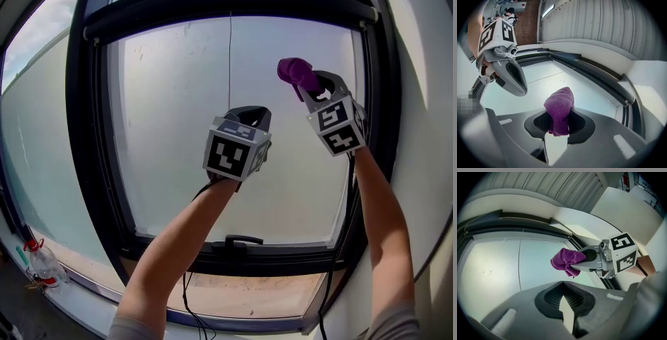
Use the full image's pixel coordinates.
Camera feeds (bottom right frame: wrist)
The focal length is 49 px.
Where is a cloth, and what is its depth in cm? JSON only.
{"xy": [566, 261], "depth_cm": 15.1}
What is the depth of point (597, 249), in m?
0.146
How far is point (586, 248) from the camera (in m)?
0.173
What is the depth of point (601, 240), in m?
0.311
